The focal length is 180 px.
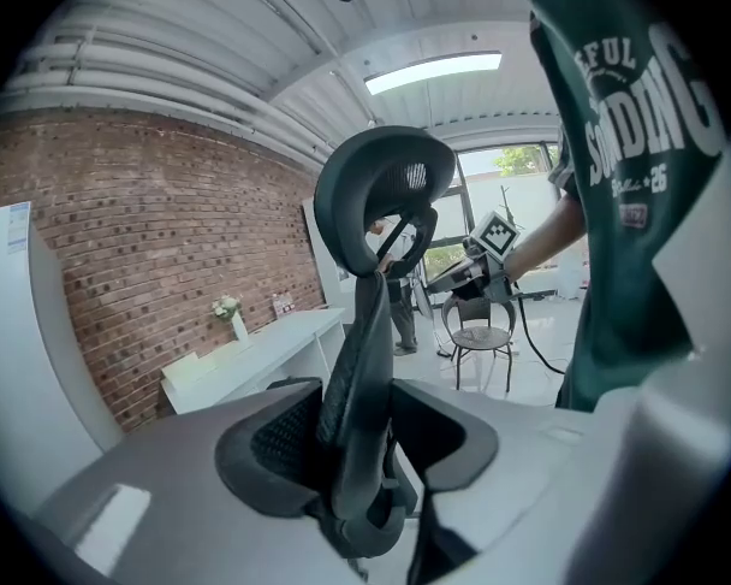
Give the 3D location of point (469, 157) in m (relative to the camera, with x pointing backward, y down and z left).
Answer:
(-2.523, -2.375, -1.831)

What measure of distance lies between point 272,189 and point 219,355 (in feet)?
5.382

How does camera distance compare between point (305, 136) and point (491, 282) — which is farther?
point (305, 136)

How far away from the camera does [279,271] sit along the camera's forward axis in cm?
164.9

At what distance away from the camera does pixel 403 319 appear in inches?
77.15

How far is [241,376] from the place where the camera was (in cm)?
68.6

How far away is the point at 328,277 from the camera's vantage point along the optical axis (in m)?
2.149

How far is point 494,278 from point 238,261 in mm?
1582

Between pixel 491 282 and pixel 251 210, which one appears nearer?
pixel 491 282

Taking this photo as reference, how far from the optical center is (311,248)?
7.089ft

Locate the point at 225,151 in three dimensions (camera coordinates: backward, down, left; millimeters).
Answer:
(-1101, -1243, 1211)

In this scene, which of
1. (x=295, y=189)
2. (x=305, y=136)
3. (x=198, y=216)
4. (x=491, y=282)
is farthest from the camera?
(x=295, y=189)

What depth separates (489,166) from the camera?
8.022 ft

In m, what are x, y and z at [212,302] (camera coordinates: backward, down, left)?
(-1.025, 0.068, 1.051)

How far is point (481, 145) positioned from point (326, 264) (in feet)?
10.792

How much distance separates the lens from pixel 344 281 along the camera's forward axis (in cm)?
215.9

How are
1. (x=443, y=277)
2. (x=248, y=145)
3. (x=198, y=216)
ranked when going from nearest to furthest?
(x=443, y=277) → (x=198, y=216) → (x=248, y=145)

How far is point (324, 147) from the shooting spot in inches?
74.20

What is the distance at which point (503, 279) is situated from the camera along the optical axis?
30.1 cm

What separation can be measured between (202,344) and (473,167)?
13.780ft

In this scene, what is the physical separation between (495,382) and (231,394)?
67.94 inches

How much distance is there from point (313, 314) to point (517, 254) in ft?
4.824

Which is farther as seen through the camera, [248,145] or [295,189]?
[295,189]
